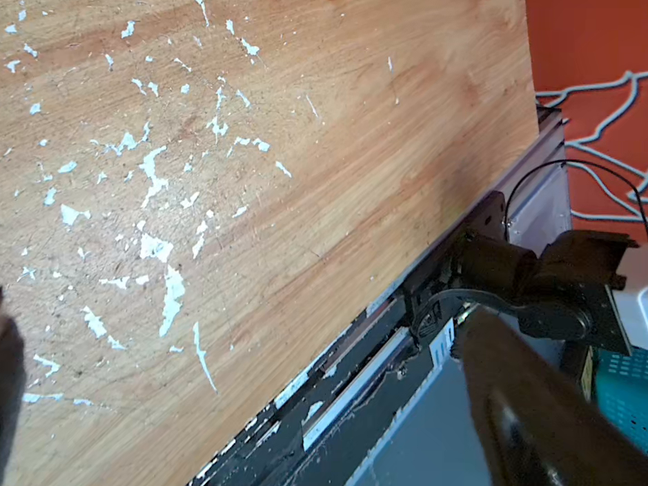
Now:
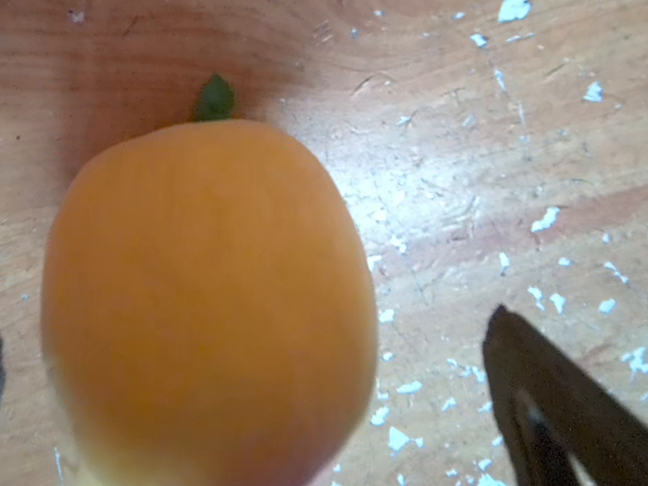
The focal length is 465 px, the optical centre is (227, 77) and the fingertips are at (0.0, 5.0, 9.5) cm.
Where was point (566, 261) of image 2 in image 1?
[150, 58]
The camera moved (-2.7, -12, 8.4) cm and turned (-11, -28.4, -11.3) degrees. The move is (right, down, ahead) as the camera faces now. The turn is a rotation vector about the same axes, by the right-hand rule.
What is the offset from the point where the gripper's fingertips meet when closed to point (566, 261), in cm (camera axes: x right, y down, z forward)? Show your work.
In image 1: (150, 58)
Lens distortion: small
Corrected for the turn = (150, 58) rotated by (11, 28.4, 11.3) degrees = (403, -29)
Disparity in y = -29 - 261 = -290 px
Pixels from centre = -29 - 77 = -106 px
Depth = (focal length * move down - pixels from centre * move ahead) / disparity = (465 * (-12) - (-106) * 8.4) / (-290) = (-5580 - (-890.4)) / (-290) = -4689.6 / (-290) = 16.2 cm
Right of the camera ≈ 11.8 cm
Down from the camera ≈ 6.0 cm
Offset = (right, down, depth) - fingertips = (11.8, 6.0, 16.2) - (0.0, 5.0, 9.5) = (11.8, 1.0, 6.7) cm
Between the fingers? no
